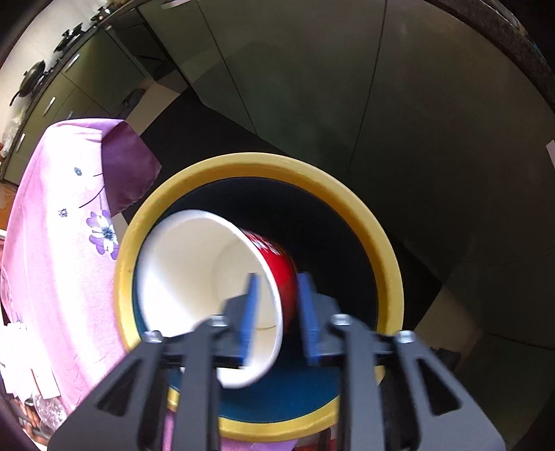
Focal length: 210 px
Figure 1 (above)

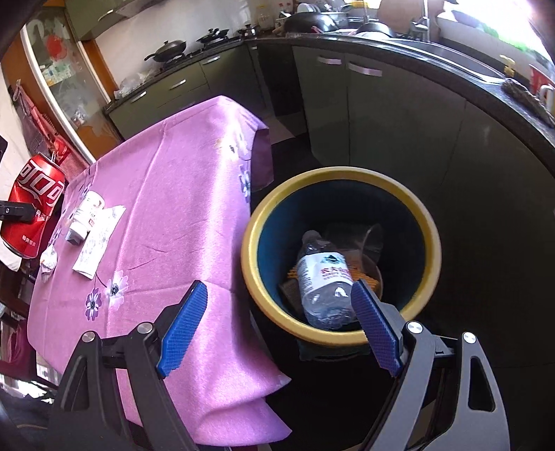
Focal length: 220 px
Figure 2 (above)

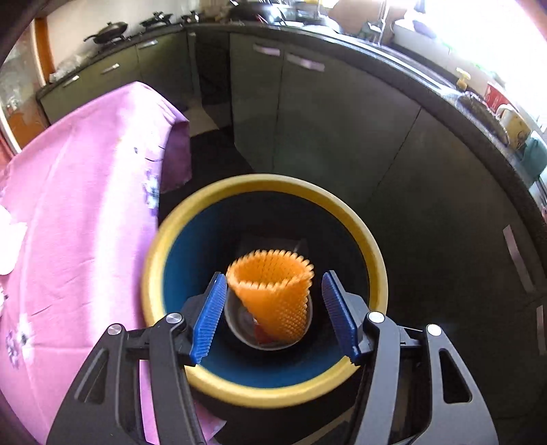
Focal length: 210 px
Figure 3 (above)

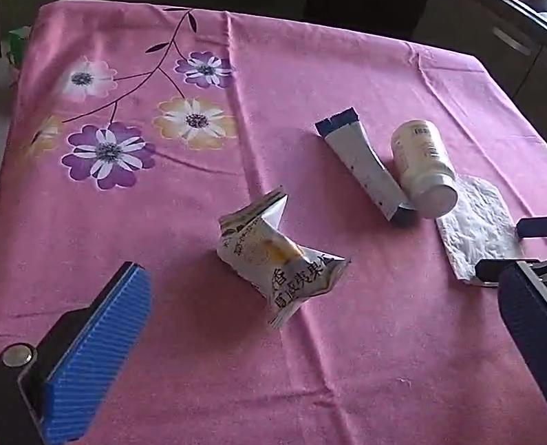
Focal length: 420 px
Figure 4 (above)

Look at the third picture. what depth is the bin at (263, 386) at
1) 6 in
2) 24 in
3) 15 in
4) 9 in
1)
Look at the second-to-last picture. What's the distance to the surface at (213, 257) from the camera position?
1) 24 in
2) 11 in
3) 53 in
2)
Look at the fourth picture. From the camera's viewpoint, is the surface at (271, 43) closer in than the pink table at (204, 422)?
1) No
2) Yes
1)
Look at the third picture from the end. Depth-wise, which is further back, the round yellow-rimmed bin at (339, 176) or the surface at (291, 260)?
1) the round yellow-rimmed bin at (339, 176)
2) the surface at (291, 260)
2)
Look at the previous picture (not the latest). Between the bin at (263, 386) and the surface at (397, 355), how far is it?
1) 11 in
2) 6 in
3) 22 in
2)
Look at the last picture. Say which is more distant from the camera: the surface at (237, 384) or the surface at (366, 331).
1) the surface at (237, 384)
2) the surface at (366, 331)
2)
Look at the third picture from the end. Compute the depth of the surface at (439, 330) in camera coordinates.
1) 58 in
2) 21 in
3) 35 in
2)
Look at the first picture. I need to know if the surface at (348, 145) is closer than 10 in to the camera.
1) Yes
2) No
2)
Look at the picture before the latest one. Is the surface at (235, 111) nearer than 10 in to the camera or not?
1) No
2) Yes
1)
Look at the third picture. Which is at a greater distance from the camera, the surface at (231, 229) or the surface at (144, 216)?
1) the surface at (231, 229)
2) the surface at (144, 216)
1)
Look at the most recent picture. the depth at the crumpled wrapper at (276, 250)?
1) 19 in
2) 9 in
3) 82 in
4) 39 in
2)
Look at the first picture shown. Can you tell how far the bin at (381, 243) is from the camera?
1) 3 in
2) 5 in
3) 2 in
2)
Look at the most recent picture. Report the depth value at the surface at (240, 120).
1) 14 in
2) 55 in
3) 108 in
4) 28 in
1)
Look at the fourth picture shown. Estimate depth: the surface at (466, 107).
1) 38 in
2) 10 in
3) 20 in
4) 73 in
3)
